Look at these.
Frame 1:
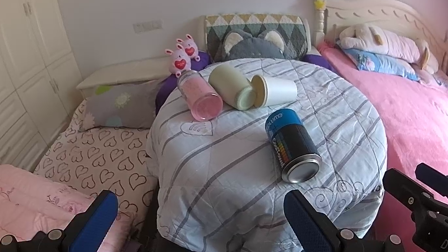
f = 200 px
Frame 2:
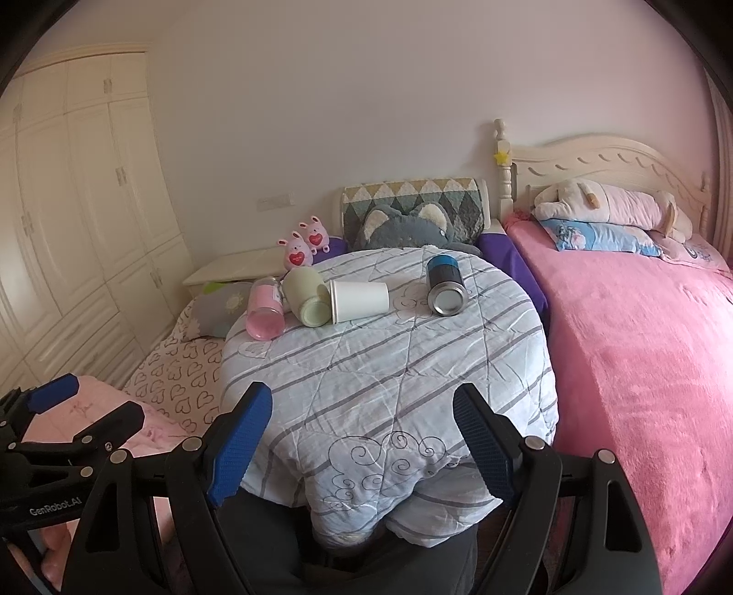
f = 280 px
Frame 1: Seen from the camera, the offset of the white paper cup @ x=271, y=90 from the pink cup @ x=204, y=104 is 139 mm to the right, 30 mm up and 7 mm back.
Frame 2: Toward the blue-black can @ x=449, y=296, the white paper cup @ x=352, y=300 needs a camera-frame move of 149 mm to the right, 6 mm up and 25 mm back.
